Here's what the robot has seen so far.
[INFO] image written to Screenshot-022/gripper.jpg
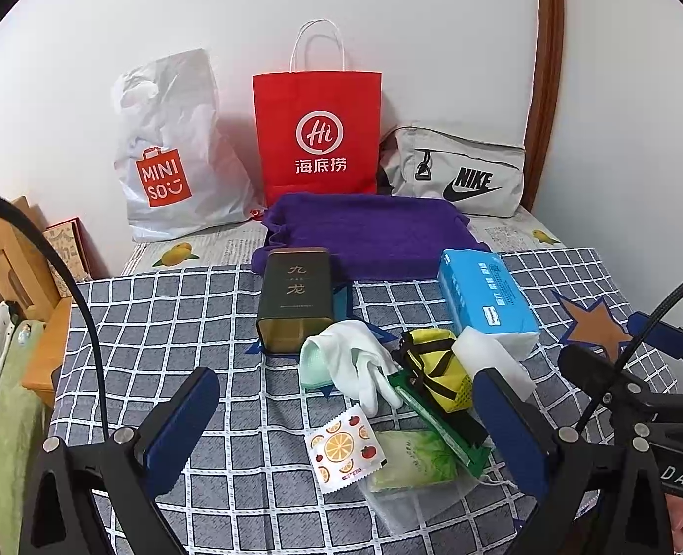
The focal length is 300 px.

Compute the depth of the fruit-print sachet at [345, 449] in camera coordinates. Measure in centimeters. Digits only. 22.4
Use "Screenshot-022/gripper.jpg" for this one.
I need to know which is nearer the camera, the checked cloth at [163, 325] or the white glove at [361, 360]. white glove
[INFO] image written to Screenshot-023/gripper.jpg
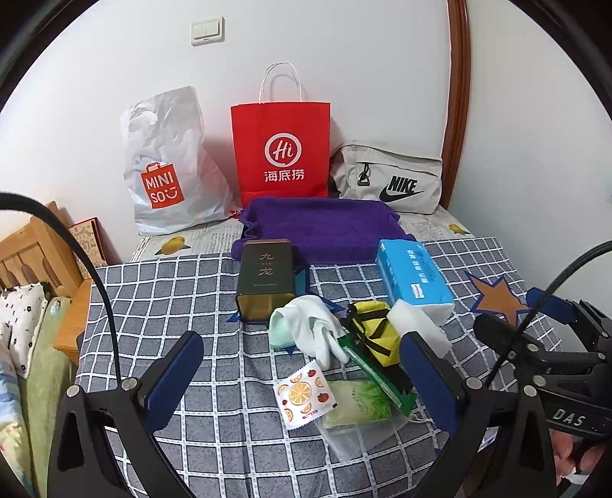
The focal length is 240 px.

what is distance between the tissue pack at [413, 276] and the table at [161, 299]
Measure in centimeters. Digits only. 41.1
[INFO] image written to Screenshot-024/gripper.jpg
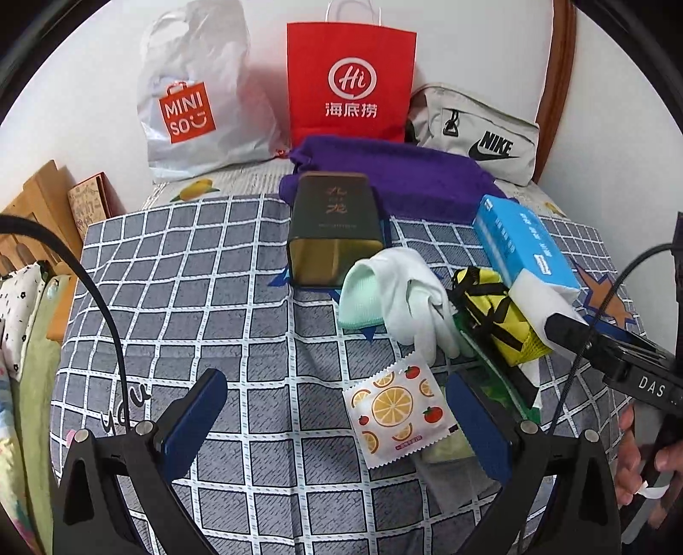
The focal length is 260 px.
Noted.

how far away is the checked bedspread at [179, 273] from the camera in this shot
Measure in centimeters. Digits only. 24.6
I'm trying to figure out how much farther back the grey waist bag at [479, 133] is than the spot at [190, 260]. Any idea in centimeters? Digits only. 14.1
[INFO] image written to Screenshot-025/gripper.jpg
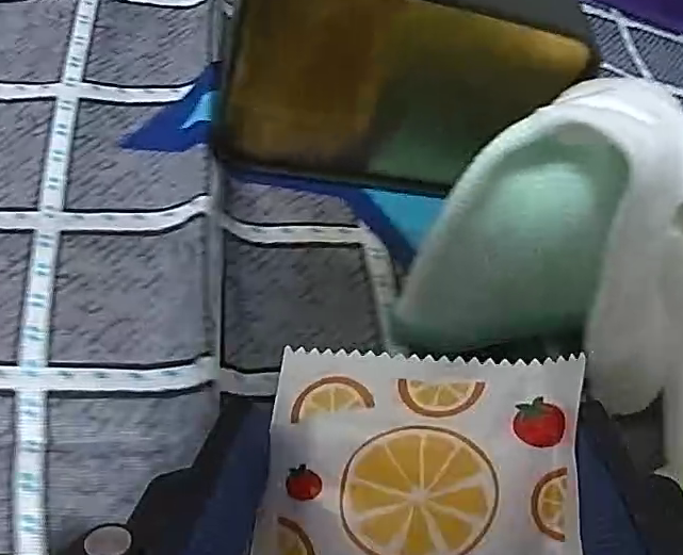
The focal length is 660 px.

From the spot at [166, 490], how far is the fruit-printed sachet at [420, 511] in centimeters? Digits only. 4.7
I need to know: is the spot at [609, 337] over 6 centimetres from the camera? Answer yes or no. Yes.
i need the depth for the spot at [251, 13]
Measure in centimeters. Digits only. 12.0
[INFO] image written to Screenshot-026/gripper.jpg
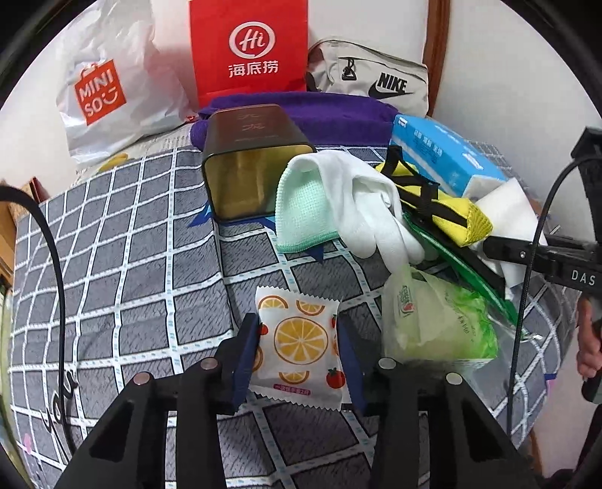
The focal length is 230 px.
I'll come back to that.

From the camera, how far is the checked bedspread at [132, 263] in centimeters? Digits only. 14.6
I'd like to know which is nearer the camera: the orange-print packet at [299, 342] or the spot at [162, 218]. orange-print packet at [299, 342]
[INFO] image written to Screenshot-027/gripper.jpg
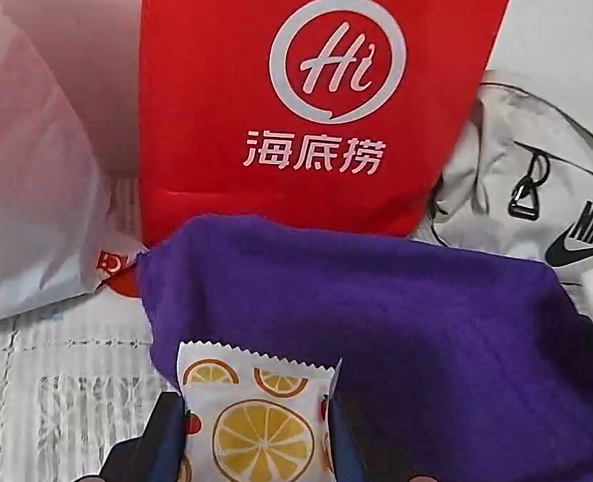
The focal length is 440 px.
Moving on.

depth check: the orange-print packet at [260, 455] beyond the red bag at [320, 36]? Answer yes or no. No.
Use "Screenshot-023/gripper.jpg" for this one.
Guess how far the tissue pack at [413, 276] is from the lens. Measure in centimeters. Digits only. 32.2
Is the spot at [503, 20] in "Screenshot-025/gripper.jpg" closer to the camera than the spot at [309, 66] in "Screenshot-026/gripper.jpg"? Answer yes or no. Yes.
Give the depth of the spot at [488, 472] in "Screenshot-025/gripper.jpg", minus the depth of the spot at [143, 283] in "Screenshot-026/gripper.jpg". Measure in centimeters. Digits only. -2.1
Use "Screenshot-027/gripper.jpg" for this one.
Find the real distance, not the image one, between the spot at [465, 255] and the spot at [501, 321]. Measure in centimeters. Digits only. 6.5
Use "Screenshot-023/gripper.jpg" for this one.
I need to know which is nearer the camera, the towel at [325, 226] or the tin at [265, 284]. tin
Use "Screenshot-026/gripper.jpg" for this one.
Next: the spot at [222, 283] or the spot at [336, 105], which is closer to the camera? spot at [222, 283]
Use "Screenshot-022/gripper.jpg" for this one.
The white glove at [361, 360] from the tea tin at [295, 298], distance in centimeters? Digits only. 9.1
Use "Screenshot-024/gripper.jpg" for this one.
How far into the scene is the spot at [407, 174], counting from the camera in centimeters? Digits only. 40.6
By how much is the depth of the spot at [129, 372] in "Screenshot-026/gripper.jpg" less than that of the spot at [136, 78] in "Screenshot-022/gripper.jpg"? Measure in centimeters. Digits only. 19.7
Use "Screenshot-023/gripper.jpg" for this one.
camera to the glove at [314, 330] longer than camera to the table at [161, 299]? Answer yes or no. No.
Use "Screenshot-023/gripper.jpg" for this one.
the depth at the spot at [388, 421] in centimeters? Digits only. 21.6
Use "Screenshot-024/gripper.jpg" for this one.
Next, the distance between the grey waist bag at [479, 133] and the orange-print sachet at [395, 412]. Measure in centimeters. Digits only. 53.8
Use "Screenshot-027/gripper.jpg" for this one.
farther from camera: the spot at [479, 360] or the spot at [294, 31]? spot at [479, 360]
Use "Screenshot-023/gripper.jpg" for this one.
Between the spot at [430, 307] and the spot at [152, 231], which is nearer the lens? spot at [430, 307]
